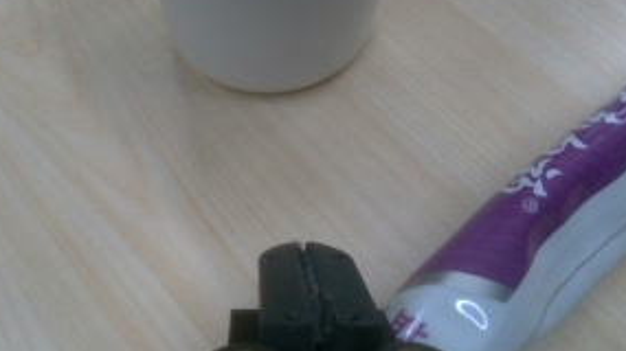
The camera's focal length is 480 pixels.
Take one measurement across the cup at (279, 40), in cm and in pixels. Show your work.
Actual span ≈ 6.2 cm
Endpoints: (174, 40), (367, 40)
Span in the image = 367 - 174 = 193 px
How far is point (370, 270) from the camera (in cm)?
13.3
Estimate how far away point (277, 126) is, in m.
0.15
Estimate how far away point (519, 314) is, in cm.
9.5
